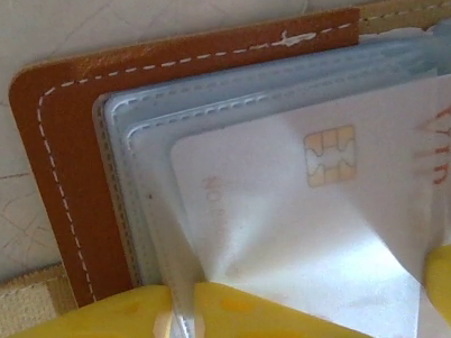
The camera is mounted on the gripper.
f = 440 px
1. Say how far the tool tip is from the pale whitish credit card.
36 millimetres
